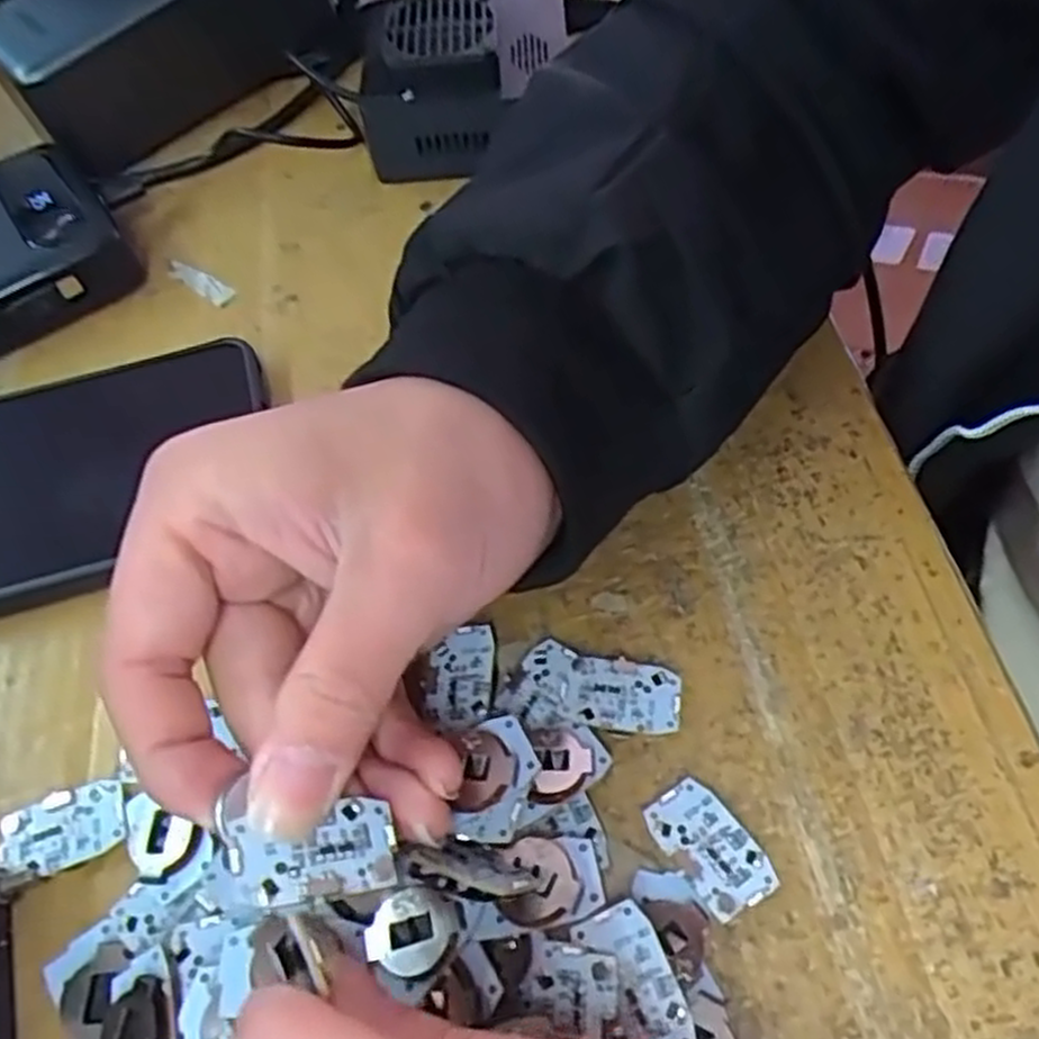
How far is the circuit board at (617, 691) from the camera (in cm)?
21.8
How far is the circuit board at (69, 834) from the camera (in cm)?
20.9
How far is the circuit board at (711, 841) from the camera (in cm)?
19.7
